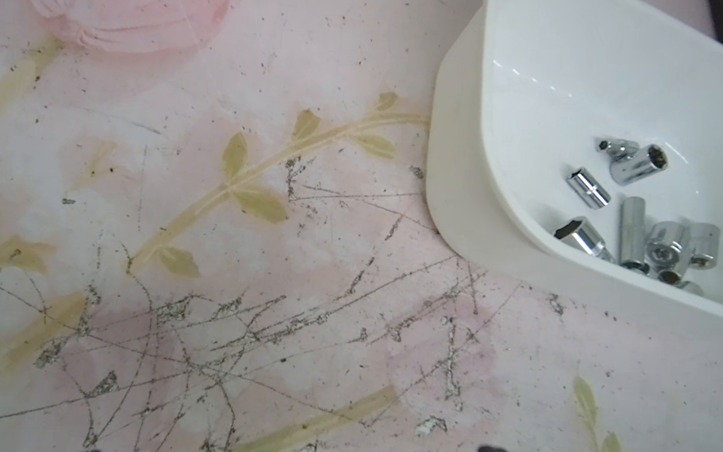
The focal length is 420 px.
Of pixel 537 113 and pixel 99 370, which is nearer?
pixel 99 370

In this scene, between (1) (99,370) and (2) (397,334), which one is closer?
(1) (99,370)

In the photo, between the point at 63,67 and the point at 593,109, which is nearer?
the point at 63,67

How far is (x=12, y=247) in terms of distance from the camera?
157 millimetres

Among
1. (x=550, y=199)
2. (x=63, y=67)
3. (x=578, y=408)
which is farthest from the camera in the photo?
(x=550, y=199)

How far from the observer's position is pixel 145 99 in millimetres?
201

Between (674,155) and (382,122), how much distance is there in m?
0.240

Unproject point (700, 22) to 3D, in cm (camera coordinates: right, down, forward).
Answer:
(30.9, -17.7, 46.1)

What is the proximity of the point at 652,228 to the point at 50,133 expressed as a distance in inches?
14.71

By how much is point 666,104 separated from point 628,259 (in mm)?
112

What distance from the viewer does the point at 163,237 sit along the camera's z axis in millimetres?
186

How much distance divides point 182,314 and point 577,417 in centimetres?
22.5

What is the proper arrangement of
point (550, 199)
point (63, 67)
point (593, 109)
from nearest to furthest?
point (63, 67) → point (550, 199) → point (593, 109)

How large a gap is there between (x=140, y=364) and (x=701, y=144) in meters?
0.399

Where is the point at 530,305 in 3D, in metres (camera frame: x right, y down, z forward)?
(0.096, 0.044, 0.271)

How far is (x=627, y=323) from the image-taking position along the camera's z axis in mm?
301

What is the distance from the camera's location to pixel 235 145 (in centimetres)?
21.6

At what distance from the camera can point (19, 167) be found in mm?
166

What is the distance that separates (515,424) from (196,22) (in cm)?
26.9

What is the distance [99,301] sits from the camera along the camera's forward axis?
16.7 cm

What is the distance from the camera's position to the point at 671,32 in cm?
29.5

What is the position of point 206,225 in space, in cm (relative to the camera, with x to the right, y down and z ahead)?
(-7.6, 0.0, 19.7)

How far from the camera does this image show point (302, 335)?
0.668 ft
